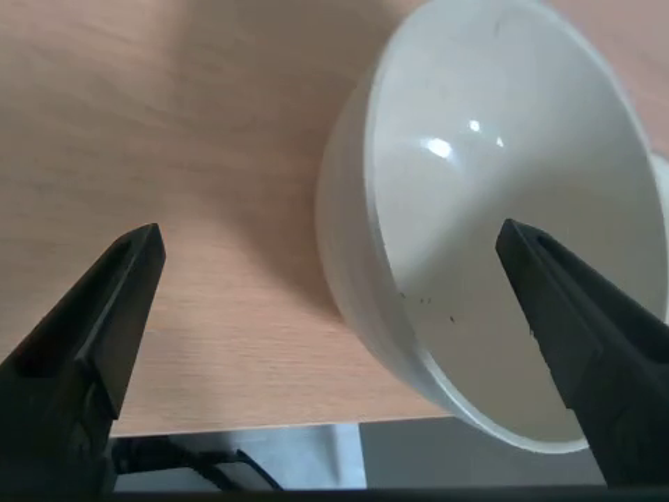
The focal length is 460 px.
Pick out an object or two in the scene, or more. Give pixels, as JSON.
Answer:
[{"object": "deep bowl", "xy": [510, 209]}]

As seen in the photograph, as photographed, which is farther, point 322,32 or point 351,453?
point 351,453

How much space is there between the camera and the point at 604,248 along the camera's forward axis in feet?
0.588

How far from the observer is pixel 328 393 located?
0.498 ft

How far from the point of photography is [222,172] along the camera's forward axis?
14.3 cm

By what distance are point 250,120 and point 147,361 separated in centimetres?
8.4

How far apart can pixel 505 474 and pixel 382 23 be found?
619 millimetres

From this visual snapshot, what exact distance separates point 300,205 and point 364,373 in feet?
0.207

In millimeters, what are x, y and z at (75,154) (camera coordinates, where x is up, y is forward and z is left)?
(27, 119, 71)

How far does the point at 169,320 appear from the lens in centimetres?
12.6

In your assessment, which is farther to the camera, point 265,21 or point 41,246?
point 265,21

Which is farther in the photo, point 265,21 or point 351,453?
point 351,453

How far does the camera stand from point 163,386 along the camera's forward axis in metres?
0.122

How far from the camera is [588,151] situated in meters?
0.177

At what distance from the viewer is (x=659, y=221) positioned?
0.560ft

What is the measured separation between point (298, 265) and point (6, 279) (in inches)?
3.29

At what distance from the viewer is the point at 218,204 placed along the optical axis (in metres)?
0.140

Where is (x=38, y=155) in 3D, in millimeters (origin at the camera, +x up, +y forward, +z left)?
(25, 114, 78)
